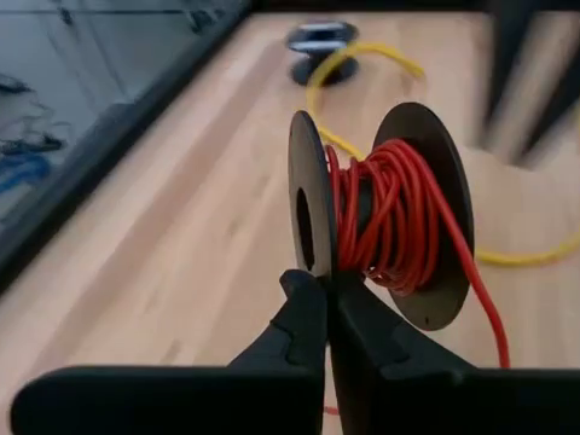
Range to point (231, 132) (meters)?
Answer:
0.33 m
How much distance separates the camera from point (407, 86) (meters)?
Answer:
0.35 m
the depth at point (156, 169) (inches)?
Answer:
12 in
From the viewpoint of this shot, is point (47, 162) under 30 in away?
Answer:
No
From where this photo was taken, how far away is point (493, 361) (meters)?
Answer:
0.18 m
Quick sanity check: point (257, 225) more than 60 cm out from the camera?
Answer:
No
